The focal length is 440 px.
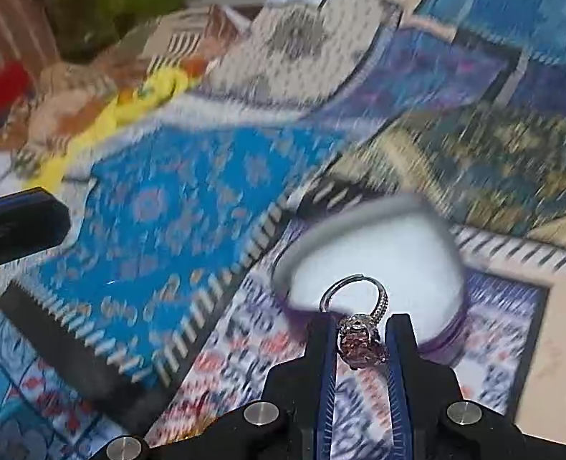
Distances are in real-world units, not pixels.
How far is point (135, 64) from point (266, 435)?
3.772ft

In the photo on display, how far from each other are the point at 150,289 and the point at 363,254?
13.3 cm

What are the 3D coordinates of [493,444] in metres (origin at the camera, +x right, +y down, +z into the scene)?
(0.036, 0.039, 0.066)

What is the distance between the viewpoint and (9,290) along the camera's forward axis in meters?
0.338

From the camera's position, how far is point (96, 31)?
1.490m

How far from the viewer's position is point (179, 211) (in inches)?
13.62

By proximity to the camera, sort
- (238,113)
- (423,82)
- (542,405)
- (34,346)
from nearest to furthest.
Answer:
(542,405)
(34,346)
(423,82)
(238,113)

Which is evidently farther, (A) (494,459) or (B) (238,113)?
(B) (238,113)

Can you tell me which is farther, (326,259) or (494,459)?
(326,259)

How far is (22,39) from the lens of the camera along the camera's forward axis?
152.1 centimetres

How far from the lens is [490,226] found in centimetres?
25.9

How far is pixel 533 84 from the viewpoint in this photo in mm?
455

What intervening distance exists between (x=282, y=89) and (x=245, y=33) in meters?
0.184

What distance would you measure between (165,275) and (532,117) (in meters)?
0.298

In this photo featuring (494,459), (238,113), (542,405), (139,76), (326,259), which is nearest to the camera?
(494,459)

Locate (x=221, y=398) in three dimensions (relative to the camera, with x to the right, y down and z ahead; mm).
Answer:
(-36, 91, 229)

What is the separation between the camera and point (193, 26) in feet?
3.492

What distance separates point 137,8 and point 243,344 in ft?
5.392

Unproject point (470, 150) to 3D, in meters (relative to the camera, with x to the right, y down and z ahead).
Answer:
(0.131, -0.057, 0.289)

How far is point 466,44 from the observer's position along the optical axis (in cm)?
53.7

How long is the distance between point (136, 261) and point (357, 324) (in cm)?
20.0

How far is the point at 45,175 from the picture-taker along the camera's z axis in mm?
526

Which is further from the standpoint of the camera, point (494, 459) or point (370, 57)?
point (370, 57)
